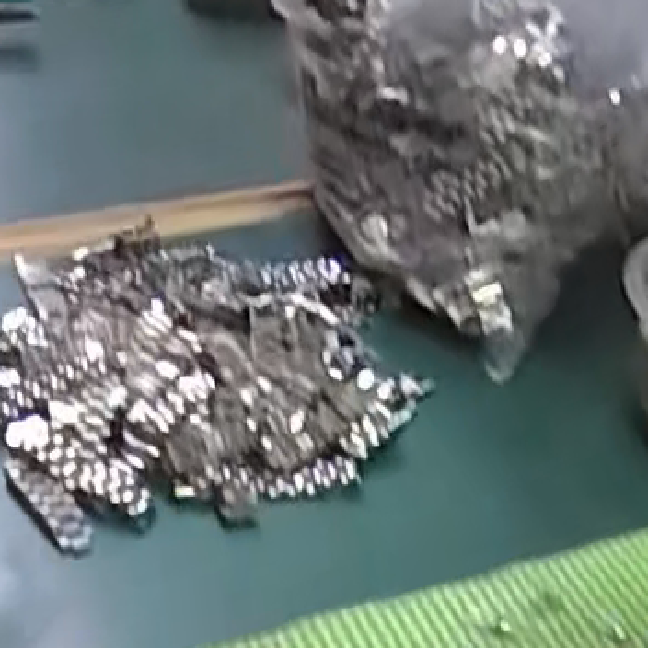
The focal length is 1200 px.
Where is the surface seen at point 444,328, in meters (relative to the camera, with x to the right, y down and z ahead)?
(0.052, 0.002, 0.525)

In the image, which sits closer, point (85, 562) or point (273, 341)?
point (85, 562)

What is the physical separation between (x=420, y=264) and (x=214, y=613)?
0.618ft

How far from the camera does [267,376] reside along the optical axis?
467 mm

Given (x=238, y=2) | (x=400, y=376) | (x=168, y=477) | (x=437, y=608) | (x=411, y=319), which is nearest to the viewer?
(x=437, y=608)

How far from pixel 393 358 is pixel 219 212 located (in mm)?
164

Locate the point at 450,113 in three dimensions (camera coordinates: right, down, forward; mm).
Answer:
(53, -89, 506)

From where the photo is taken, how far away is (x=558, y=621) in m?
0.386

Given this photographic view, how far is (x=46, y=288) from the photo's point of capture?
0.531m

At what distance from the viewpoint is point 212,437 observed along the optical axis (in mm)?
437

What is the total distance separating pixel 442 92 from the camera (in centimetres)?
50.3

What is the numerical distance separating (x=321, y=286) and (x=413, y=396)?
0.270 feet

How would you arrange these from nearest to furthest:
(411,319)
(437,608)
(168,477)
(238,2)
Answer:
(437,608) → (168,477) → (411,319) → (238,2)

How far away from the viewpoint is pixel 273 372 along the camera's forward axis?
47.0 centimetres

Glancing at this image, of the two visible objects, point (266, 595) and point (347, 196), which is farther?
point (347, 196)

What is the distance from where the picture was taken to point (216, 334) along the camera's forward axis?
48.2 cm

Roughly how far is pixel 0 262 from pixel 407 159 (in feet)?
0.646

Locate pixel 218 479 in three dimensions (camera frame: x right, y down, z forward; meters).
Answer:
(-0.038, 0.055, 0.429)

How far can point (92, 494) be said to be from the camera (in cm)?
41.7

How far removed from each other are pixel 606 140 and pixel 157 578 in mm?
258

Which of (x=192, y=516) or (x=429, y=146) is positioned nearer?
(x=192, y=516)

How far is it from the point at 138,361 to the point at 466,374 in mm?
142

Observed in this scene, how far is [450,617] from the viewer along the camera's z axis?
38.1 cm
